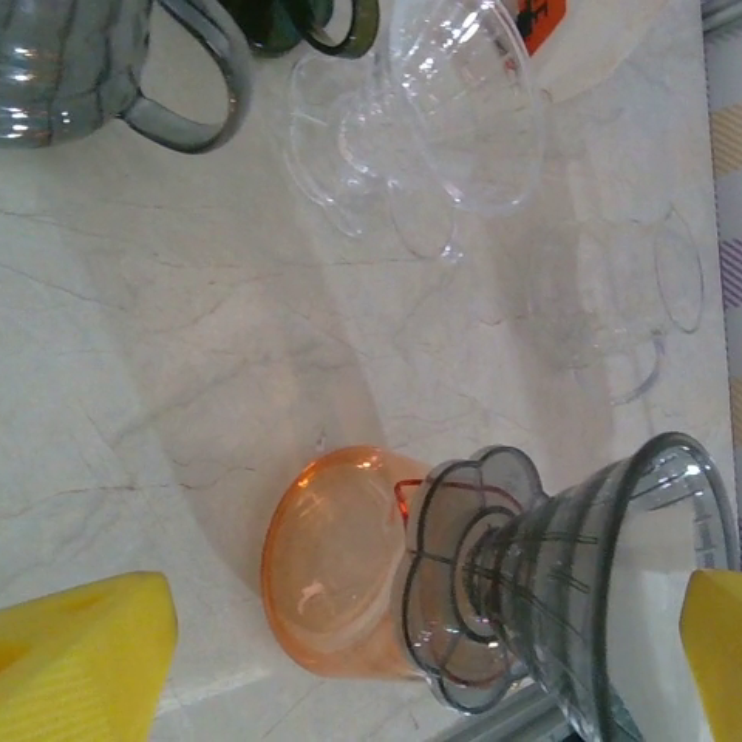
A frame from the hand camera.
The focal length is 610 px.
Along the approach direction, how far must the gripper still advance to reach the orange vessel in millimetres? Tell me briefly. 149 millimetres from the fingertips.
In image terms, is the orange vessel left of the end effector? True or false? true
